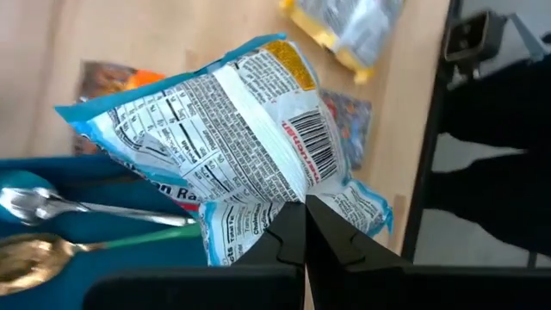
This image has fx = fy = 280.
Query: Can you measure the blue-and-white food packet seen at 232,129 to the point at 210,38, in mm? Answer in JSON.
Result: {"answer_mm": 186}
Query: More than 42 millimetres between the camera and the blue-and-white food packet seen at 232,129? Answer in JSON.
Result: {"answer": true}
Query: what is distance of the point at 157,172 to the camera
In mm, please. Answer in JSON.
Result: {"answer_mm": 108}
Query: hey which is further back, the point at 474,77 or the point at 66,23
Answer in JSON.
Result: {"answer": "point at 474,77"}
